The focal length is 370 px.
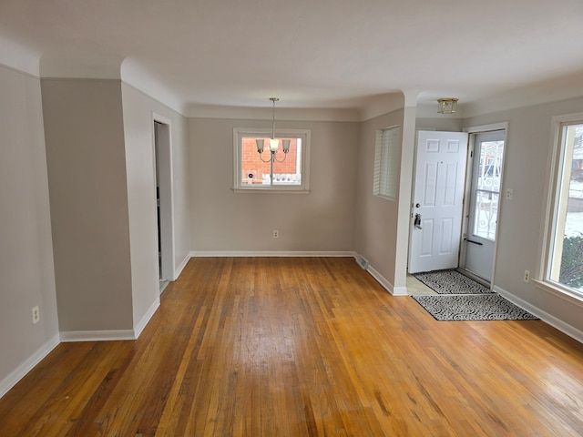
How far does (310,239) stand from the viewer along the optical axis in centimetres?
621

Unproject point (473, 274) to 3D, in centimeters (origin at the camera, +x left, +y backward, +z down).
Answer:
(-258, -520, 79)

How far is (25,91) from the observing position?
2.70 meters

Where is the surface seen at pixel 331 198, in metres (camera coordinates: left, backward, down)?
(-0.66, -6.12, -0.34)

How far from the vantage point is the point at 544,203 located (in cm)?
374

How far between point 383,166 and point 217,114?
268cm

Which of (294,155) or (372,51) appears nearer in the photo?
(372,51)

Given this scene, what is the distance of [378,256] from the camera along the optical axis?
509 centimetres

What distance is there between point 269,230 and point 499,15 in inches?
183

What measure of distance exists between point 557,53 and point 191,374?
353 centimetres

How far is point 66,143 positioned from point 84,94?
42 centimetres

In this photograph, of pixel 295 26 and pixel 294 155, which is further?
pixel 294 155

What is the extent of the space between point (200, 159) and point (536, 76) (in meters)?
4.48

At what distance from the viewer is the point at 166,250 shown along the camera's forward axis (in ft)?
15.7

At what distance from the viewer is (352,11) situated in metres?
1.89

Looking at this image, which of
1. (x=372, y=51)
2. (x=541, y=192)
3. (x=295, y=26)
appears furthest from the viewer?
(x=541, y=192)

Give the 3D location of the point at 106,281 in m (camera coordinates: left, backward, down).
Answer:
(1.61, -3.19, 0.55)

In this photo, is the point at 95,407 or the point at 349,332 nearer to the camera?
the point at 95,407

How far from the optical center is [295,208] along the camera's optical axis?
6.11 metres

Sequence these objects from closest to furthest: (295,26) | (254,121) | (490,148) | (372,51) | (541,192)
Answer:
(295,26), (372,51), (541,192), (490,148), (254,121)

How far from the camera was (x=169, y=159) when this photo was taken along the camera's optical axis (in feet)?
15.1

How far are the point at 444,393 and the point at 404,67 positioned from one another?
2.54 meters

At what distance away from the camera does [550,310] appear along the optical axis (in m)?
3.68
